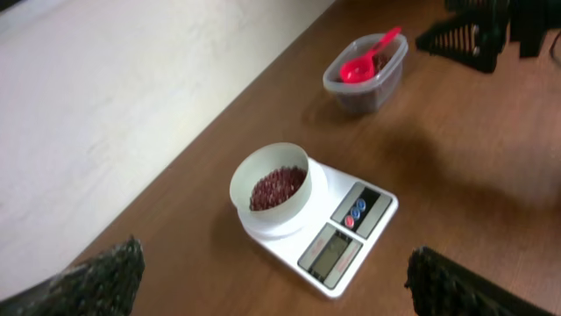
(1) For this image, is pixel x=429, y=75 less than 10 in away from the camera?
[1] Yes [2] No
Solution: [2] No
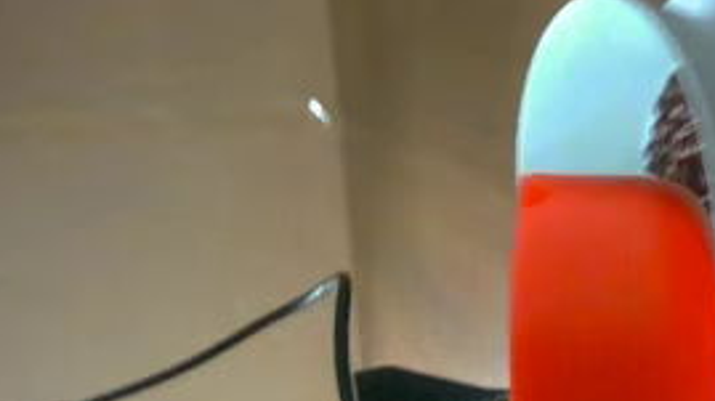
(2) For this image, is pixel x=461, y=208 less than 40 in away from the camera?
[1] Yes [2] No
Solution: [1] Yes
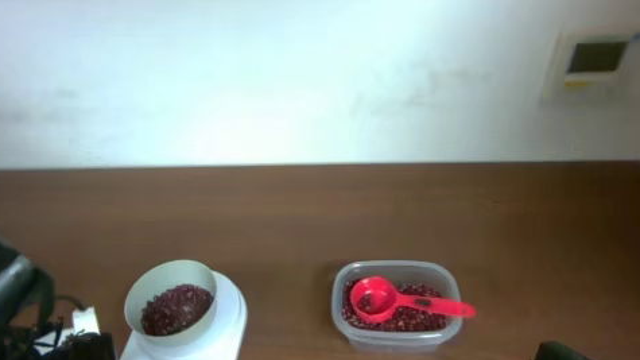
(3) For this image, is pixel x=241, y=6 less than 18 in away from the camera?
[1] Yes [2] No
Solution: [2] No
